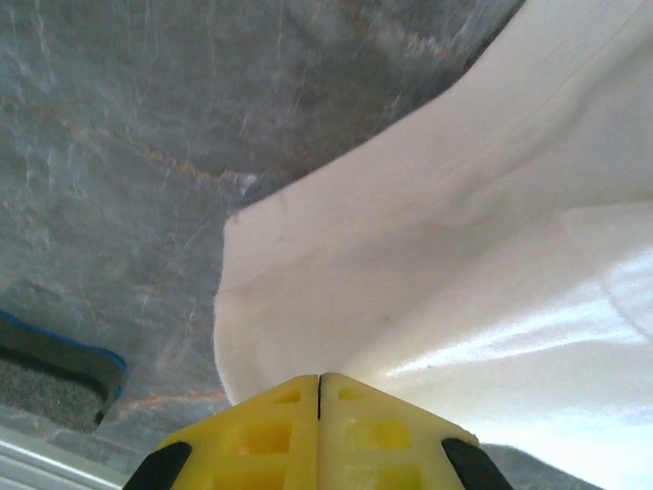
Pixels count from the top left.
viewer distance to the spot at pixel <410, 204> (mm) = 130
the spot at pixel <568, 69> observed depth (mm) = 104
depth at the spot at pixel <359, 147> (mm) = 121
